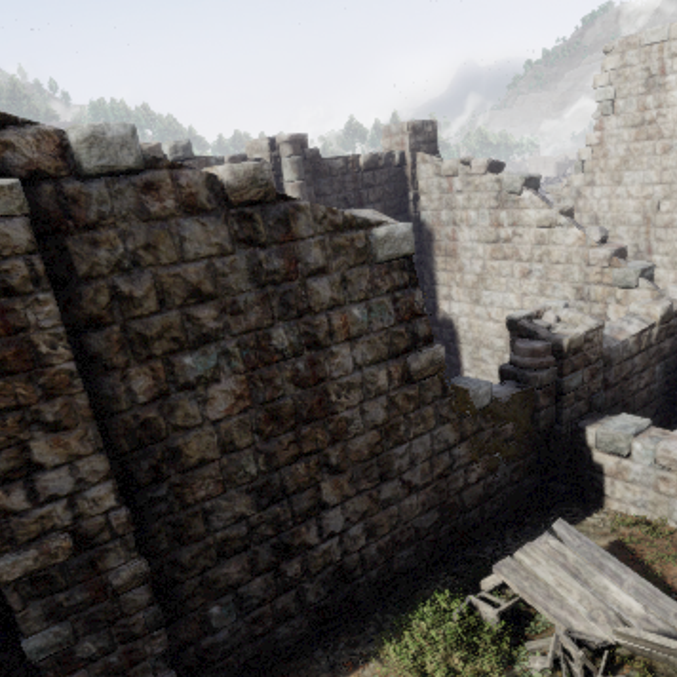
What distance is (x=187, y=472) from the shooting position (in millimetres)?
7429

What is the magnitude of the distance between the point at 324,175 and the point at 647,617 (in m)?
15.0

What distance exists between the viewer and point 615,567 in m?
8.24

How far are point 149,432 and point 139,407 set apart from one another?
1.03 ft

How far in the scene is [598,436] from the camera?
36.1 ft

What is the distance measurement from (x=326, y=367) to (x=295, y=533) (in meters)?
2.41

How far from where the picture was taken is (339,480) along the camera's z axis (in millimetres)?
8808

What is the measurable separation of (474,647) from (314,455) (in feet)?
11.5

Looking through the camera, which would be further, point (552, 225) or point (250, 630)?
point (552, 225)

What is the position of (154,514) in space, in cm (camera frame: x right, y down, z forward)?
(-218, 213, 725)

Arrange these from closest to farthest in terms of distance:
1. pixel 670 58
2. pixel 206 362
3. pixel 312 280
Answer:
pixel 206 362 → pixel 312 280 → pixel 670 58

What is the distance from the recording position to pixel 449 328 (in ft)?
68.5

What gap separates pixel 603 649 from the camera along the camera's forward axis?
24.5 ft

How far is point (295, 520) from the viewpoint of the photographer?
8.43m

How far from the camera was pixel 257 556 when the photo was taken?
813 centimetres

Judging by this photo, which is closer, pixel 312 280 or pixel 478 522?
pixel 312 280

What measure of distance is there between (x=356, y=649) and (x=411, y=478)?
279cm

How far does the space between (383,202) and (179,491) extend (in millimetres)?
14784

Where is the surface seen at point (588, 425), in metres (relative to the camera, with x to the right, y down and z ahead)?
(4.88, 1.69, 11.35)

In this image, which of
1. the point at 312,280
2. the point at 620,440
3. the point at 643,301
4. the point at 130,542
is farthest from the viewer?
the point at 643,301

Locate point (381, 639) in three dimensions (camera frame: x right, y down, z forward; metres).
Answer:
(0.64, 4.55, 8.57)

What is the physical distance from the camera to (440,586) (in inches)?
382

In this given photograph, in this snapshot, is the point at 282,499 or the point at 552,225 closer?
the point at 282,499
